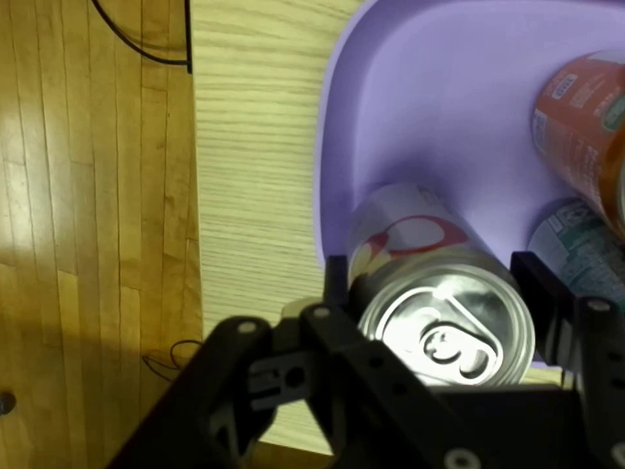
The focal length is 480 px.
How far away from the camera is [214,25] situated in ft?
0.773

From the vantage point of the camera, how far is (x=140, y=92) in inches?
41.28

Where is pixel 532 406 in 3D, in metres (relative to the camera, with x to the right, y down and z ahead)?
(0.042, 0.032, 0.088)

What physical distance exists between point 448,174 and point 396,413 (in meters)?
0.178

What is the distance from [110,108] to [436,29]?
1.023 m

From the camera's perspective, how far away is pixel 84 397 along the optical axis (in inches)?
58.98

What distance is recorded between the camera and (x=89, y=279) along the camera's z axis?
130.2cm

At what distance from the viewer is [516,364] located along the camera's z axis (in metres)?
0.140

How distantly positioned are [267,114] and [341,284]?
12.8cm

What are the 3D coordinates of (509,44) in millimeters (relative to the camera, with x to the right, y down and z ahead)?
(88, -85, 206)

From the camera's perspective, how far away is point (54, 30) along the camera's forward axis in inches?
40.93

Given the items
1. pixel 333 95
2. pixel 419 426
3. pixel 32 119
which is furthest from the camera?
pixel 32 119

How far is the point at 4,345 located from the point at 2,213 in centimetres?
44.8

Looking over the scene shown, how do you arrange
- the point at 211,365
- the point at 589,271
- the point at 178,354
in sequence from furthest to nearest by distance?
the point at 178,354 > the point at 589,271 > the point at 211,365

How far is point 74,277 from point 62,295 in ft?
0.256

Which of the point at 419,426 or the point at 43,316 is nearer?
the point at 419,426

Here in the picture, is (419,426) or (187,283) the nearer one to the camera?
(419,426)

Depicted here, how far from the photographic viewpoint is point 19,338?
1454 millimetres

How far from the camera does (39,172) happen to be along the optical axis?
1.200 meters

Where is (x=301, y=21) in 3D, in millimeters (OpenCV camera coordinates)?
(-5, -101, 226)

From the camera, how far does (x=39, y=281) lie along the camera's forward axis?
134.8 centimetres

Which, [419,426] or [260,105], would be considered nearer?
[419,426]

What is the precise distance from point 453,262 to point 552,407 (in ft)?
0.182
